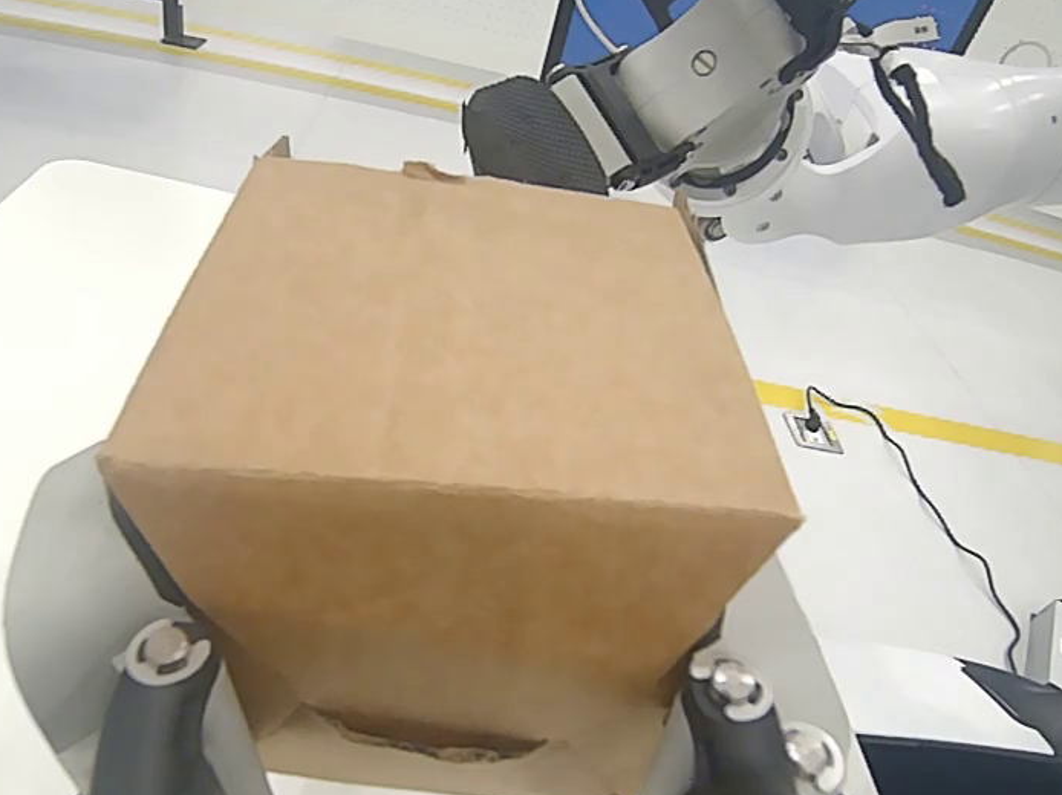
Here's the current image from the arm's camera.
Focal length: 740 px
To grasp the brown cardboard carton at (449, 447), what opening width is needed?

~7.7 centimeters

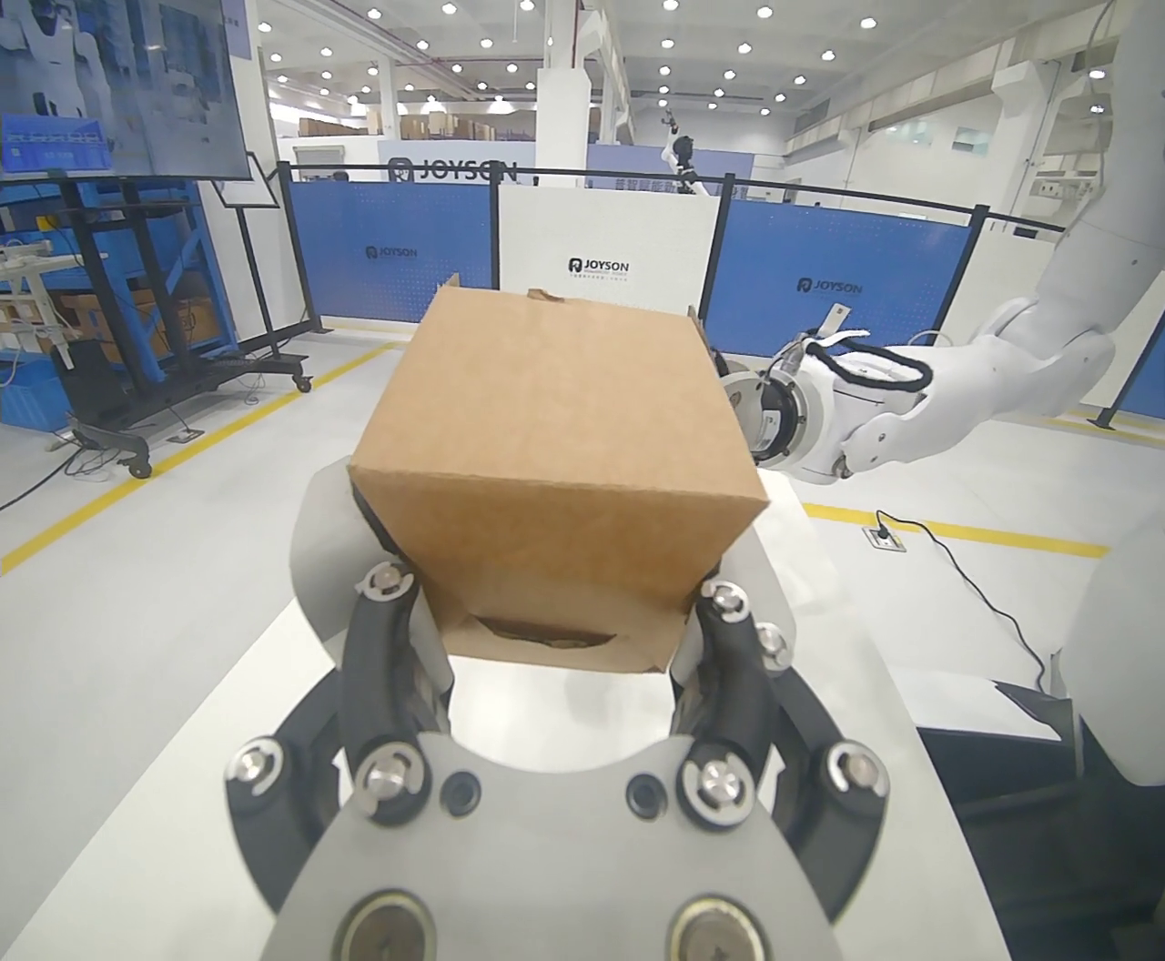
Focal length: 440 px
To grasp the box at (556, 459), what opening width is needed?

~7.6 centimeters

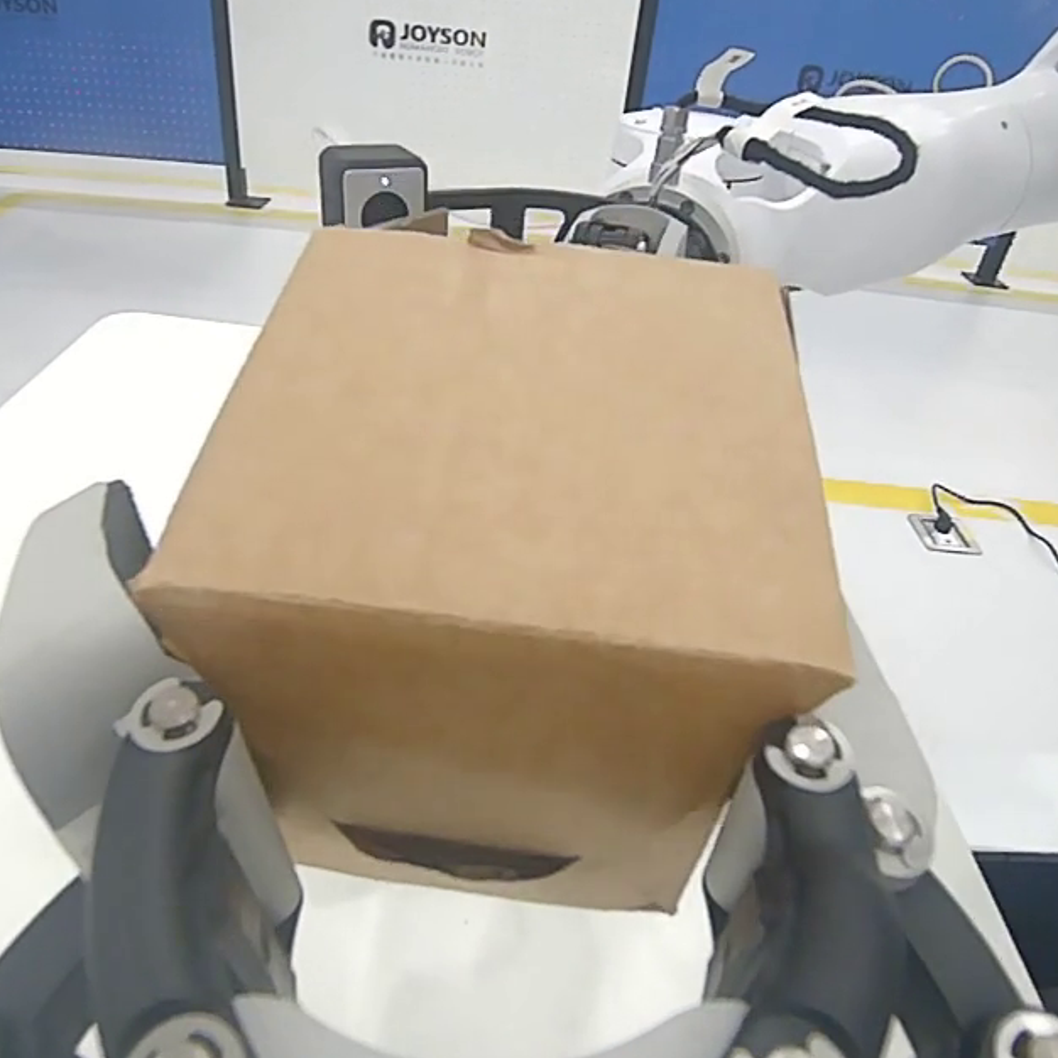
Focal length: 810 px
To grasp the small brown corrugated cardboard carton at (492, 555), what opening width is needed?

~7.6 centimeters

